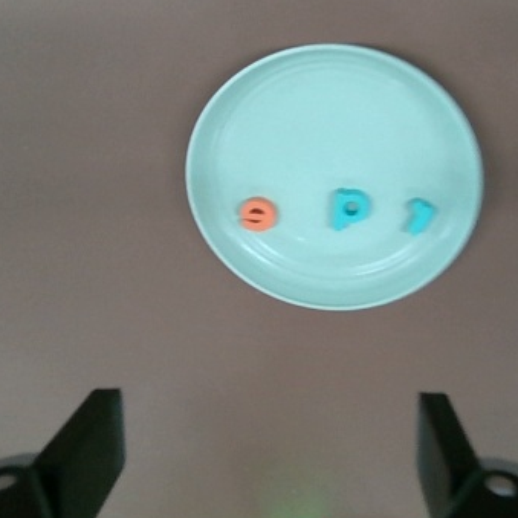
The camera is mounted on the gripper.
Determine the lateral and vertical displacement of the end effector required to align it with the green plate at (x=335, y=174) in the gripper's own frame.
right 1.1 inches; up 1.8 inches

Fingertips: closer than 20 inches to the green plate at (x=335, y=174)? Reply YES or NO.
YES

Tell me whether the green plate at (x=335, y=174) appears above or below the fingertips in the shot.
above

